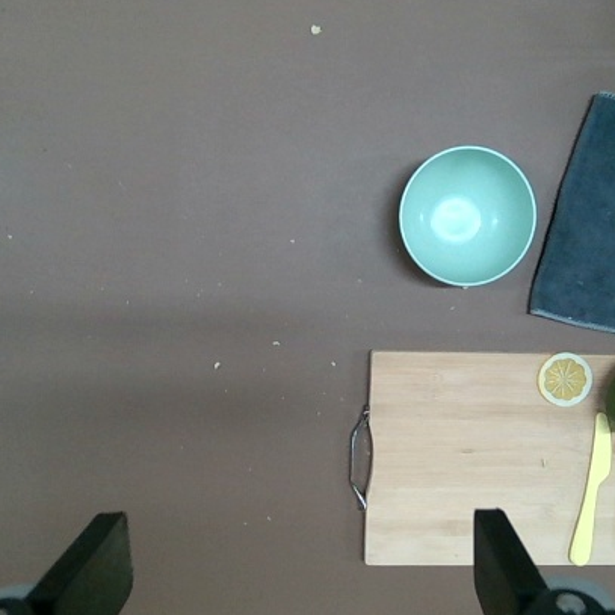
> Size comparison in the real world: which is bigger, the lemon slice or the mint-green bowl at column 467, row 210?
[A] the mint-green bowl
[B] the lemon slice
[A]
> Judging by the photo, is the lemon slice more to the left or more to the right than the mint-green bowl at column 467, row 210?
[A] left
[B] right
[B]
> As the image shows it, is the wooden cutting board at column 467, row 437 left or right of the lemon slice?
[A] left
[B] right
[A]
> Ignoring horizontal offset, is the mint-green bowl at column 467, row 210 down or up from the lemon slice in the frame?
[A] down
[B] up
[B]
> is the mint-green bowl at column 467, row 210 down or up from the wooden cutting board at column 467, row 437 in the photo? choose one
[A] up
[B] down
[A]
